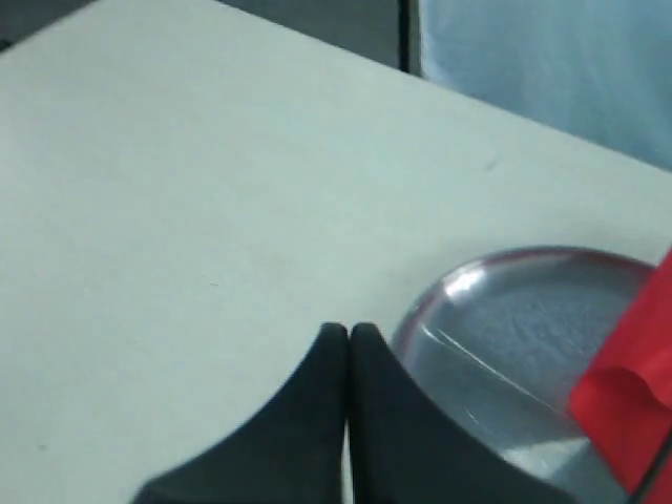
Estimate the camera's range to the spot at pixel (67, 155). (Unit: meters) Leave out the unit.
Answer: 0.501
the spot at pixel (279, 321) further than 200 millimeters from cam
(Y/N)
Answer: Y
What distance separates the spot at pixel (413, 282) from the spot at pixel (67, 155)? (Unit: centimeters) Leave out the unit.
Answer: 35.3
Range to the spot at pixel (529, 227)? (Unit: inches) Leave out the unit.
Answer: 16.2
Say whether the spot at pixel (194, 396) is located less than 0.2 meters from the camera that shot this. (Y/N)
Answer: N
